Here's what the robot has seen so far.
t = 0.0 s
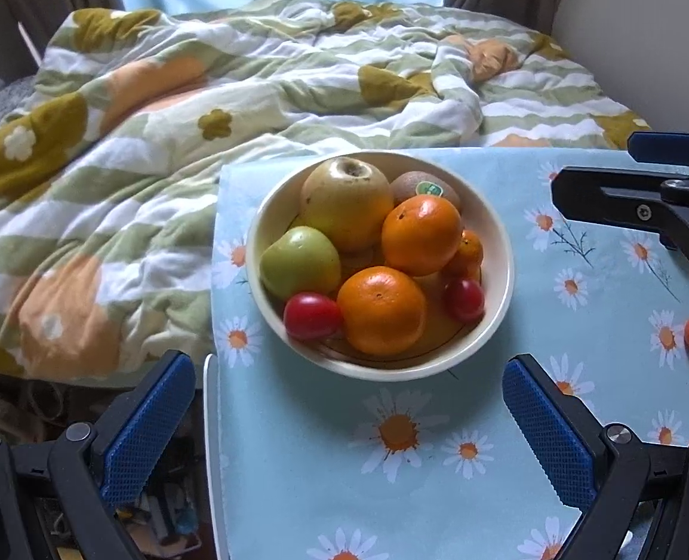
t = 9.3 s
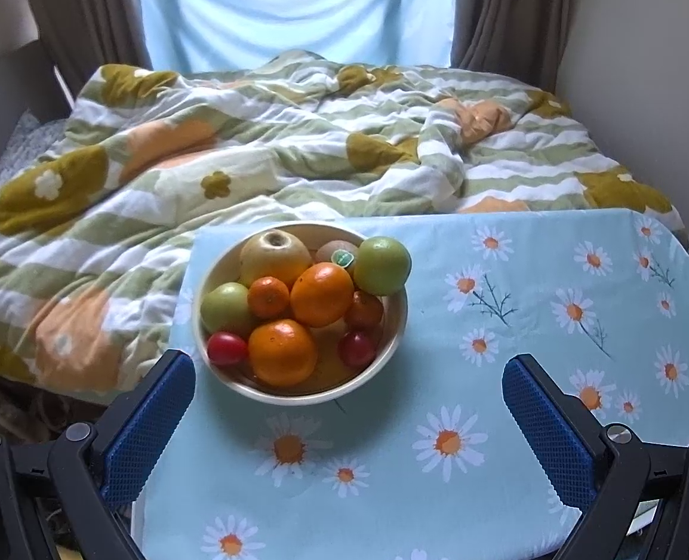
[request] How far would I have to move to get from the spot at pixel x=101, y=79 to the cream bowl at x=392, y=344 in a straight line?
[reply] 111.8 centimeters
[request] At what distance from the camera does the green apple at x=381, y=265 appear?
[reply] 31.4 centimeters
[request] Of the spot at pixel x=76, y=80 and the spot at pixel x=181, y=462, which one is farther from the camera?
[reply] the spot at pixel x=76, y=80
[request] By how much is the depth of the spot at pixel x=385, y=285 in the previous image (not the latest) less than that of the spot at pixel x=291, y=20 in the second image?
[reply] 98.4 centimeters
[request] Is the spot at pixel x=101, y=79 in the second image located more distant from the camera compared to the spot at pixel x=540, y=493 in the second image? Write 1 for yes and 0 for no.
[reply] 1
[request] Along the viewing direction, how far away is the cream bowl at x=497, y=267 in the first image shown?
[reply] 26.7 centimeters
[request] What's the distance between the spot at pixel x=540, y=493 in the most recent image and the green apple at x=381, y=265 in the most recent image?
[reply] 25.1 centimeters
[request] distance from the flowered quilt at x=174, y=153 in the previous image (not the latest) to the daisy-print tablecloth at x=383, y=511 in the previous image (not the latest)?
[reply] 64.0 centimeters
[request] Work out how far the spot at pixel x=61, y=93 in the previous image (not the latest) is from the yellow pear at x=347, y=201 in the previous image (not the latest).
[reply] 86.1 centimeters
